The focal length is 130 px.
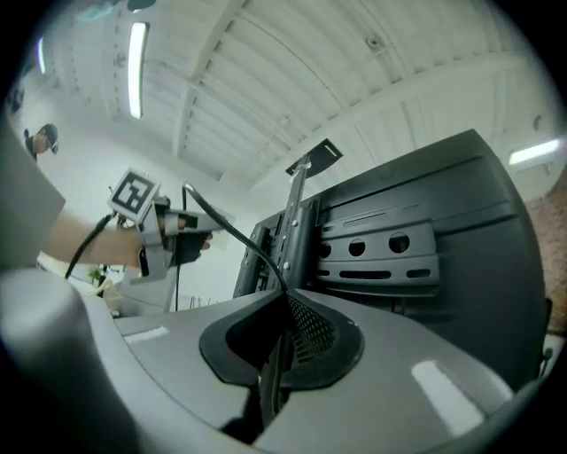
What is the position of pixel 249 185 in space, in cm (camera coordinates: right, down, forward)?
(-70.3, -75.5, 251.5)

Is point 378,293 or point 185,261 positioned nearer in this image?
point 378,293

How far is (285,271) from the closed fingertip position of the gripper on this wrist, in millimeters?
141

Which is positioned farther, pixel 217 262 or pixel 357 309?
pixel 217 262

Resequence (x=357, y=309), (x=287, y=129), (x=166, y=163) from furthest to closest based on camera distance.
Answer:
(x=166, y=163)
(x=287, y=129)
(x=357, y=309)

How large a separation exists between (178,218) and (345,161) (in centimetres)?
196.2

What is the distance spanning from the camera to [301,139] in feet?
4.982

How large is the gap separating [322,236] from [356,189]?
8.18 inches

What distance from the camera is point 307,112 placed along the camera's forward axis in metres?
1.181

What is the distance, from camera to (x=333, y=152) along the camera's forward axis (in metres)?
0.469

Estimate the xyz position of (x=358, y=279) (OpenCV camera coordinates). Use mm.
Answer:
(109, 83, 177)

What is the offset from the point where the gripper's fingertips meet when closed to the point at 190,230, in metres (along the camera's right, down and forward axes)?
(-0.140, -0.044, 0.074)

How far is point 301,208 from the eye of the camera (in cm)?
29.5

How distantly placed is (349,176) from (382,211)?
1.981 m

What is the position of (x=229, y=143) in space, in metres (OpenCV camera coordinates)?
(-0.841, -1.213, 1.735)

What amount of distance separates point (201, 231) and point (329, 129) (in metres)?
1.523

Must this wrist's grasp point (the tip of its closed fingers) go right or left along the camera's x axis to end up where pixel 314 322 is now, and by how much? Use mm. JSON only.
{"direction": "right", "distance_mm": 25}

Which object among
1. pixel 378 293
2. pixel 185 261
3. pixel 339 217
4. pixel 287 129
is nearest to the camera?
pixel 378 293

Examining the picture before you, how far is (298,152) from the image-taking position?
1.525 metres

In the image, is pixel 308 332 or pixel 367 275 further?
pixel 367 275

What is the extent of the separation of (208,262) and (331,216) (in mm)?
1951

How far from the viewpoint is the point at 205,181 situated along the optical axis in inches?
82.21

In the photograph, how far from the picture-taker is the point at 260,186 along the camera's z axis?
7.482 feet

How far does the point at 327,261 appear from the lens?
0.785 feet

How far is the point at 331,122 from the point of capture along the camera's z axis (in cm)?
118.3

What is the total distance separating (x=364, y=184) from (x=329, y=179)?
183.2 cm

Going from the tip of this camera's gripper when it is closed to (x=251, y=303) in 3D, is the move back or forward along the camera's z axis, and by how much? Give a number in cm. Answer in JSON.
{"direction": "back", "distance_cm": 2.7}
